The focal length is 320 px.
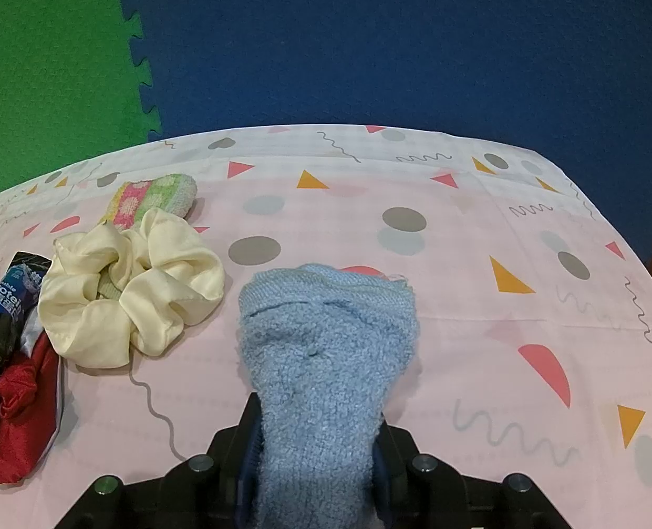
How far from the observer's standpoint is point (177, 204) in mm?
203

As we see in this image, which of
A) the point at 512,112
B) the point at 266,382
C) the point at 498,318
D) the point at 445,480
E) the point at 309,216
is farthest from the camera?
the point at 512,112

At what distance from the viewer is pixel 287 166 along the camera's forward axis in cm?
28.4

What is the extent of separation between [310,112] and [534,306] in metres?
0.328

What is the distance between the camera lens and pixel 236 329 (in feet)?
0.484

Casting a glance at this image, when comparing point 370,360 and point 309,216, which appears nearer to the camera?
point 370,360

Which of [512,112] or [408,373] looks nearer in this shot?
[408,373]

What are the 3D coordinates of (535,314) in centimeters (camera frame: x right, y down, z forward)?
(12.3, 2.4, 15.8)

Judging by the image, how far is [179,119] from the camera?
371mm

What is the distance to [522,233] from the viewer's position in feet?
0.724

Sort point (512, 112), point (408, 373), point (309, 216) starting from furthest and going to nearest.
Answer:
point (512, 112)
point (309, 216)
point (408, 373)

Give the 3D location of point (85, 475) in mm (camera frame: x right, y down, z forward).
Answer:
(-102, 84, 85)

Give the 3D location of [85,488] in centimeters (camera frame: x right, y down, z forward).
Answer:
(-10.1, 8.8, 8.1)

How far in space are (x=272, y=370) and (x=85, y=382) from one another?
0.357 feet

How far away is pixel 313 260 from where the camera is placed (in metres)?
0.186

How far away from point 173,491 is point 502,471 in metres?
0.119

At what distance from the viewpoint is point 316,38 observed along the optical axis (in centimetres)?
31.2

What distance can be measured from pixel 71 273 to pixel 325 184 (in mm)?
193

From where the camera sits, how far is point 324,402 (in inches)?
3.33

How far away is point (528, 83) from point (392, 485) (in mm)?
474

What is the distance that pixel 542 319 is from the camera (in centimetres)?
15.5

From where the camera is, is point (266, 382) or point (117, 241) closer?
point (266, 382)

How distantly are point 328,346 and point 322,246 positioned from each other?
0.105 metres
